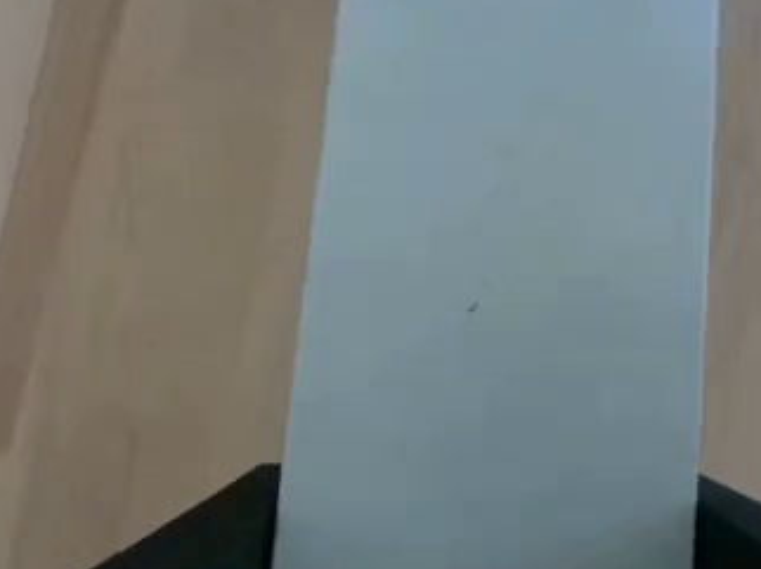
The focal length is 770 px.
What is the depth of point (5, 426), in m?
0.17
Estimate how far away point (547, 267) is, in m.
0.09
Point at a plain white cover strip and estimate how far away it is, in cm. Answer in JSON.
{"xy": [488, 544], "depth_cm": 8.2}
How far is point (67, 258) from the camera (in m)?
0.17
